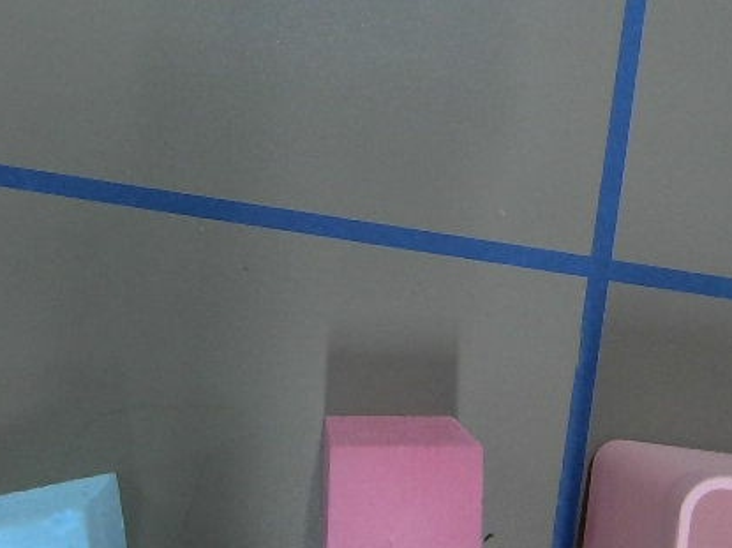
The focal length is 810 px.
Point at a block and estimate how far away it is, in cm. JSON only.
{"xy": [403, 473], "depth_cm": 31.6}
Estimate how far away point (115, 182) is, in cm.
38.0
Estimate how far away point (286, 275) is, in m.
0.381
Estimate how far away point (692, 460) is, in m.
0.338
